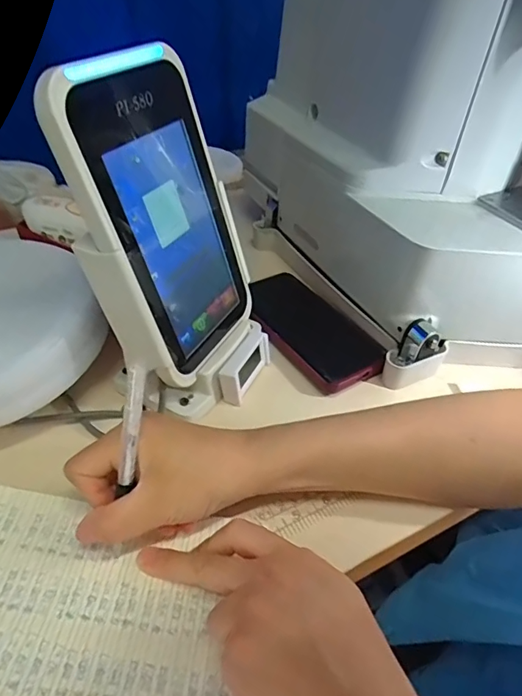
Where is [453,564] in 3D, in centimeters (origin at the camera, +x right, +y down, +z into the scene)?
(21.1, 23.7, 50.9)

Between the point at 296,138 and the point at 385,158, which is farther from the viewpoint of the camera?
the point at 385,158

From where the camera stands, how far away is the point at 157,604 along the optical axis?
0.276 meters

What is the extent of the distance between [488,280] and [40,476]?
0.382 metres

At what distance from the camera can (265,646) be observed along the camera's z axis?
21.7 cm

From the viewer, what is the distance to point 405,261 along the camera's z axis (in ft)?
1.279

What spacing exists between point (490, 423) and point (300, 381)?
164 mm

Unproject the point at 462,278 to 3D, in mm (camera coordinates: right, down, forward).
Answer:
(165, -57, 381)

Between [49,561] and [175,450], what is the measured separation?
0.106 metres

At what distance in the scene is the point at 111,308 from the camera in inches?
12.93

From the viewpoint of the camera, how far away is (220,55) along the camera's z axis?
1.179m

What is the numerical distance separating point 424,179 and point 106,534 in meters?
0.378

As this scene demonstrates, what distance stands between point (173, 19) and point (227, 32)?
13.2 cm

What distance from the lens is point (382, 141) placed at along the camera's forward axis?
599 millimetres

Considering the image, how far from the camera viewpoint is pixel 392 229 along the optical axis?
388 millimetres

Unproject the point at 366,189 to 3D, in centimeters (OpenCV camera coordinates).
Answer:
(9.5, -14.3, 42.0)

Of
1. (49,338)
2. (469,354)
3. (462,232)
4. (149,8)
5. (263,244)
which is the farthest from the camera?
(149,8)

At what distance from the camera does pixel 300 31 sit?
538mm

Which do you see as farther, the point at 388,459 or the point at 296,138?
the point at 296,138

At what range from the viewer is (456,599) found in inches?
19.19

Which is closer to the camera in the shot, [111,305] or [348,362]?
[111,305]

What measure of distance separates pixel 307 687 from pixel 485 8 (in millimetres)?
461

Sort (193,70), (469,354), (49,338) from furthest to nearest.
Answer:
(193,70) > (469,354) > (49,338)
